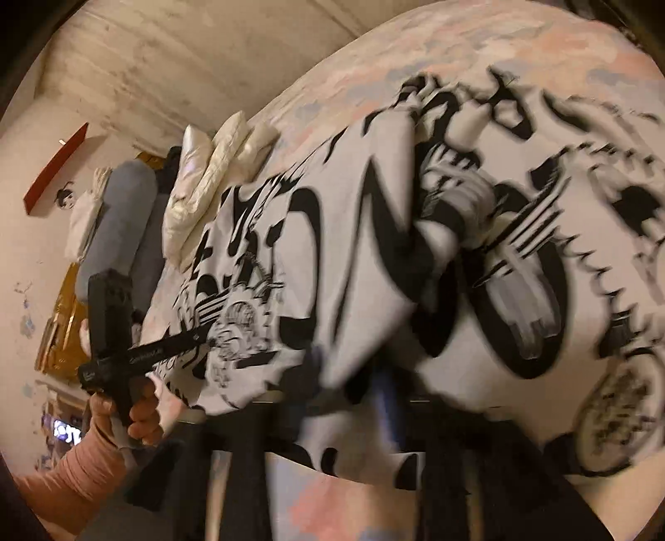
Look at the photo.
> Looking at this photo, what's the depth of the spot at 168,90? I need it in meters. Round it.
1.08 meters or so.
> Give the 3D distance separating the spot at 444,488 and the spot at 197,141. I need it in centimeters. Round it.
Roughly 69 centimeters.
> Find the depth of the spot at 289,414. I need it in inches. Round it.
Close to 3 inches.
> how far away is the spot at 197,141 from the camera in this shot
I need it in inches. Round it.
Roughly 19 inches from the viewpoint.
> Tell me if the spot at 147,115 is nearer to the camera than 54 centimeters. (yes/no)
no
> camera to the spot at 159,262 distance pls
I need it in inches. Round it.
Looks like 42 inches.
